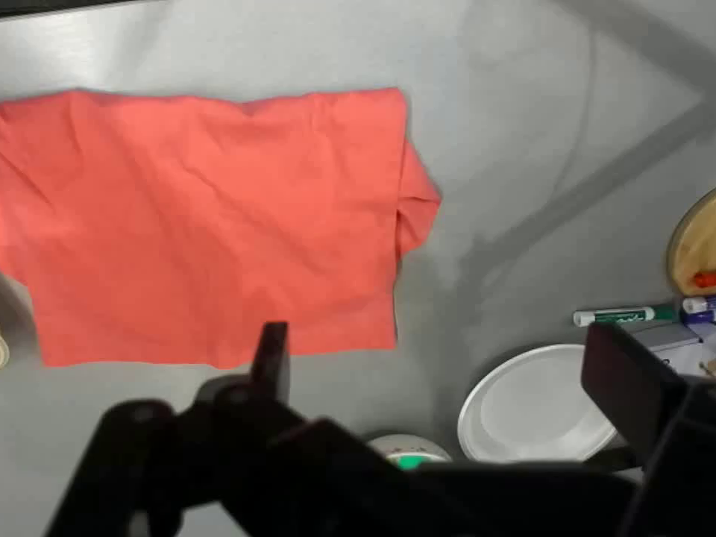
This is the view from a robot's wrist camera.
<question>Looking at this photo, is the surface at 706,371 or the surface at 690,153 farther from where the picture was taken? Use a full sentence.</question>
<answer>Checking the surface at 706,371 against the surface at 690,153, the farther from the camera turns out to be the surface at 706,371.</answer>
<question>I need to know: is the surface at 171,238 over 300 millimeters from the camera? Return a boolean.</question>
<answer>True</answer>
<question>Please report the distance between the lens and the surface at 479,510. Use a full sentence.</question>
<answer>From where the picture was taken, the surface at 479,510 is about 84 millimeters away.</answer>
<question>Next, the distance between the surface at 706,371 and the surface at 690,153. Use a full sentence.</question>
<answer>The surface at 706,371 and the surface at 690,153 are 281 millimeters apart.</answer>
<question>What is the depth value of the surface at 403,434? Use a full sentence.</question>
<answer>The distance from the camera to the surface at 403,434 is 729 millimeters.</answer>
